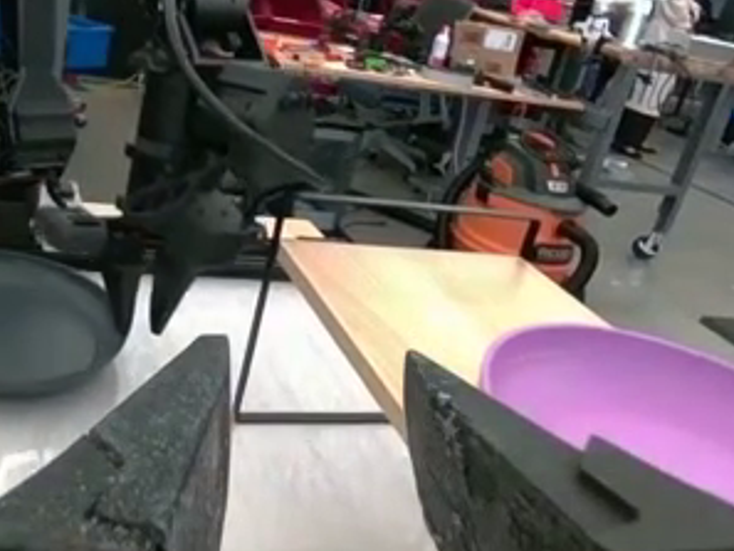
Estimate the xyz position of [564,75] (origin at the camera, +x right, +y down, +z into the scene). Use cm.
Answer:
(84.7, -88.6, 366.2)

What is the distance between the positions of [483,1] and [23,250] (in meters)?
3.595

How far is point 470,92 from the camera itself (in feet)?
10.515

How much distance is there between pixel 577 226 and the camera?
2.962 m

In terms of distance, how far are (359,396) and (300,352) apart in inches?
2.69

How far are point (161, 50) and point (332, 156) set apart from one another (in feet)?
8.107

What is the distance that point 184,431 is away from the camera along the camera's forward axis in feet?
0.247

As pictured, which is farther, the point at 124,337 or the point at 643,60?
the point at 643,60

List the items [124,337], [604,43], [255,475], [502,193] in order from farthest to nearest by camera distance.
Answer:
[604,43] > [502,193] > [124,337] > [255,475]

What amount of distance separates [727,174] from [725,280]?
2027 mm

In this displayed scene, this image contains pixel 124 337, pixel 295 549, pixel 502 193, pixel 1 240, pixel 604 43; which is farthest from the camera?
pixel 604 43

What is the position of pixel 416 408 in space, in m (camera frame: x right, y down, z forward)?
(0.005, 0.016, 0.100)

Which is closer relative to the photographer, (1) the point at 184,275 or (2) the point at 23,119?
(1) the point at 184,275

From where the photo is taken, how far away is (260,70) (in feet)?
1.690

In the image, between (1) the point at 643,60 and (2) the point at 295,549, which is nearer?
(2) the point at 295,549

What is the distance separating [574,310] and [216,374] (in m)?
0.468

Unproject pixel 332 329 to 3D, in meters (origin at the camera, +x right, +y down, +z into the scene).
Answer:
(-0.021, 0.029, 0.440)

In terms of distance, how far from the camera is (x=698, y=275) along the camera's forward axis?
3829mm

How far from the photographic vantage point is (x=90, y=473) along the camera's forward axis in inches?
2.58

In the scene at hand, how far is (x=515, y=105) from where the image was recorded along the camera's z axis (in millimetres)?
3554

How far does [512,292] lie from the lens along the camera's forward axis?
1.759 ft

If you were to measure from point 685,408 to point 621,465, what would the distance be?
34.7 cm

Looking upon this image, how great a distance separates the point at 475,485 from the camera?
0.084m
